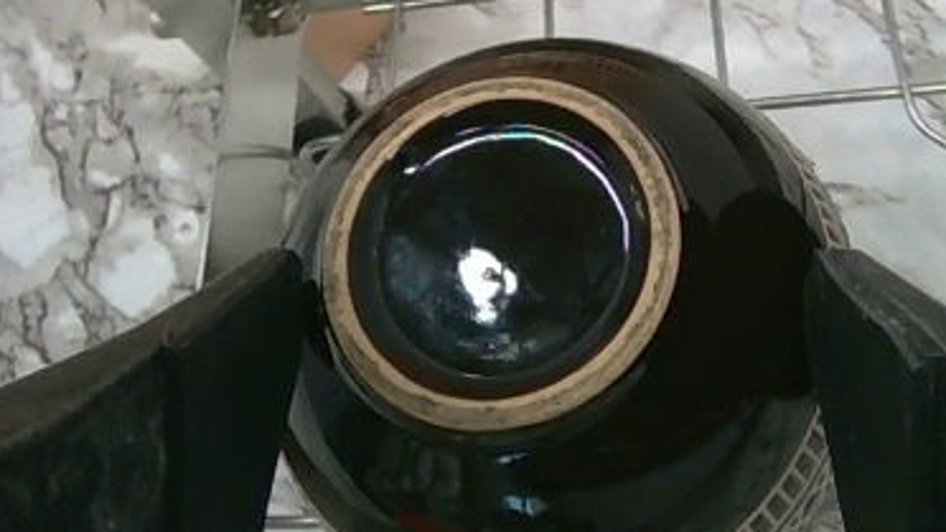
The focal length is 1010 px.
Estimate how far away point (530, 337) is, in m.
0.14
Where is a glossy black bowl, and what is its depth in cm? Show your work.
Pixel: (555, 434)
Edge pixels: (319, 330), (804, 365)
Apparent span = sqrt((804 - 319)^2 + (365 - 330)^2) = 486 px
Actual span ≈ 6.9 cm
Depth = focal length * actual span / apparent span = 1010 * 6.9 / 486 = 14.3 cm
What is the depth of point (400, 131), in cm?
15.3
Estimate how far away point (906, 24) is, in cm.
27.1
